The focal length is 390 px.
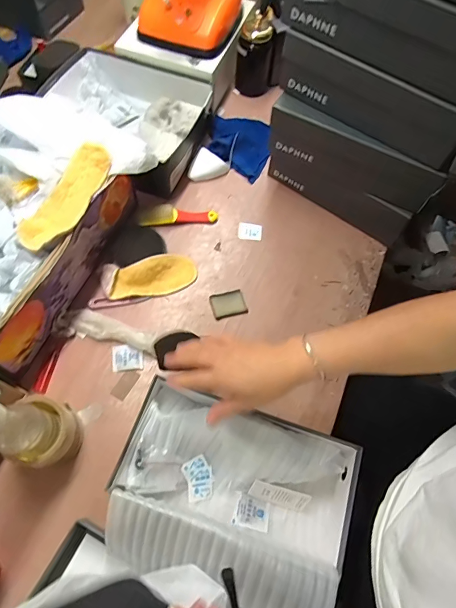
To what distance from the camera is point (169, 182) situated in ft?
2.44

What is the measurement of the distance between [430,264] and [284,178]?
25.63 inches

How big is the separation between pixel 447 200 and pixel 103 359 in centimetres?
120.4

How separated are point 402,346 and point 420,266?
0.90 meters

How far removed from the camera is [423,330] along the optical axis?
15.23 inches

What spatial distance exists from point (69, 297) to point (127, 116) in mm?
442

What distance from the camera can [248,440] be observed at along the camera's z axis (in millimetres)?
511

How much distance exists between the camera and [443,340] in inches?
15.19

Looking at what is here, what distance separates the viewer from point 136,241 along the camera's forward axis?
69.8cm

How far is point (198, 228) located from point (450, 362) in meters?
0.50

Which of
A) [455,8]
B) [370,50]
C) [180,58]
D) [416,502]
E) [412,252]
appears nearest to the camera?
[416,502]

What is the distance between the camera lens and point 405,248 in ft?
3.87

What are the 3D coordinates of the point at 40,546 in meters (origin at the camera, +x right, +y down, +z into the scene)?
(-0.254, 0.328, 0.524)

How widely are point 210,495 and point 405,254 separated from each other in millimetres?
954

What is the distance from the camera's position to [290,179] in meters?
0.79

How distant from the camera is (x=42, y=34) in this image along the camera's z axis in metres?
0.93

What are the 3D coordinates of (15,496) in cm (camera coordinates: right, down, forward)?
(-29.5, 26.7, 53.6)

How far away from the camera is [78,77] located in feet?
2.73

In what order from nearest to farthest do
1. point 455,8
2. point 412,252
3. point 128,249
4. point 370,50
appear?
point 455,8 < point 370,50 < point 128,249 < point 412,252

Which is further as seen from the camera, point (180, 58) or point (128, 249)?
point (180, 58)

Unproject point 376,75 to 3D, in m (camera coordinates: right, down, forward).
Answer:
(0.207, -0.320, 0.542)

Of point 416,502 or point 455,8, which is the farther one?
point 455,8

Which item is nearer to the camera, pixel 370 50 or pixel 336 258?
pixel 370 50
